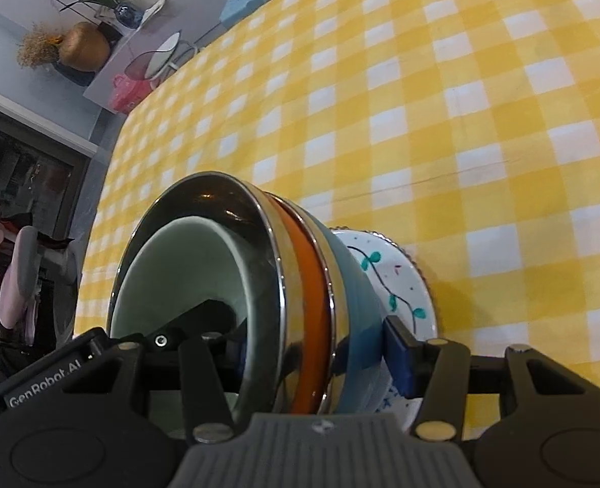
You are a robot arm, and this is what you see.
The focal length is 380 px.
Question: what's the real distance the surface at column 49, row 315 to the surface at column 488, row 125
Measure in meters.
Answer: 2.025 meters

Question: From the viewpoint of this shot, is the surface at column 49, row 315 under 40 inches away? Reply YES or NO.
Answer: NO

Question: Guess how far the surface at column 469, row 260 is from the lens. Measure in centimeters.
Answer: 19.1 centimeters

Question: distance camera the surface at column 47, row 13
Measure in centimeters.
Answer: 157.7 centimeters

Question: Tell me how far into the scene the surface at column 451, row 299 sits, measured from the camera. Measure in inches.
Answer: 7.6 inches

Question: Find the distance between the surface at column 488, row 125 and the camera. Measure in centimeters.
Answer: 20.4 centimeters

